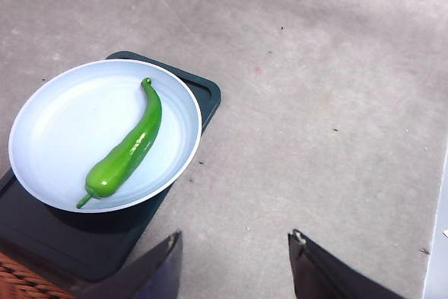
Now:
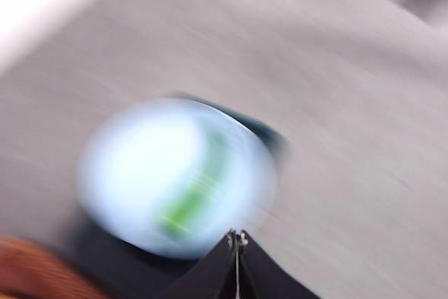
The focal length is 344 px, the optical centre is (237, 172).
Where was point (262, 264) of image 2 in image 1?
on the gripper
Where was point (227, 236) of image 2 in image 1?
on the gripper
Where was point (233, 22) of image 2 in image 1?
out of view
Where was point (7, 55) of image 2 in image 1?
out of view
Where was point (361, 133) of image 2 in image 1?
[308, 90]
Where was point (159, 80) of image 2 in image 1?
[93, 37]
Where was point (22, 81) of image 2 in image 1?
out of view
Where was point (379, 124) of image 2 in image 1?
[325, 80]
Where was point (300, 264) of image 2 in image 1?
[250, 222]
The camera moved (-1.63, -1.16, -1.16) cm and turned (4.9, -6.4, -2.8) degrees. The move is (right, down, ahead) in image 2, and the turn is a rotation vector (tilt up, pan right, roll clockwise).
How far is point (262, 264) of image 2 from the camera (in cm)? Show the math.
Match in image 1: it moves with the camera, so can't triangulate
Depth by eye ≈ 10.0 cm
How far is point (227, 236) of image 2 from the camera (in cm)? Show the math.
Match in image 1: it moves with the camera, so can't triangulate
Depth by eye ≈ 12.3 cm
